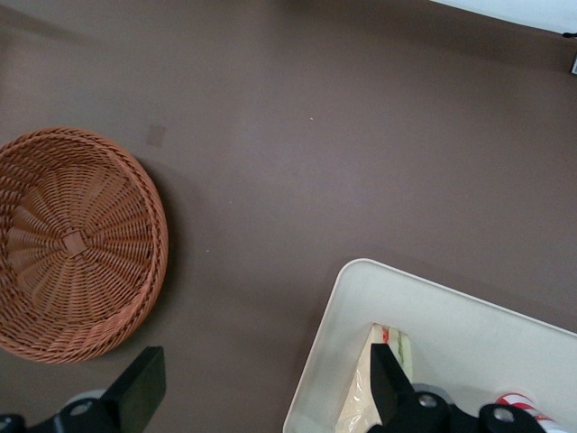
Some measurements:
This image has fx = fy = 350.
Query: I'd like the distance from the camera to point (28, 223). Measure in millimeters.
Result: 484 mm
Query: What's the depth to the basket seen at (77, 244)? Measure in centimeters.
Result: 47.2 cm
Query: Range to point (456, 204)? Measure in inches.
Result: 17.2 in
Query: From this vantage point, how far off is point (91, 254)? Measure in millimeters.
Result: 470 mm
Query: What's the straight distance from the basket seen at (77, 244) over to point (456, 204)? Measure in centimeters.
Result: 50.3 cm
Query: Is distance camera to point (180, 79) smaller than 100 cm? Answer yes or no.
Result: yes
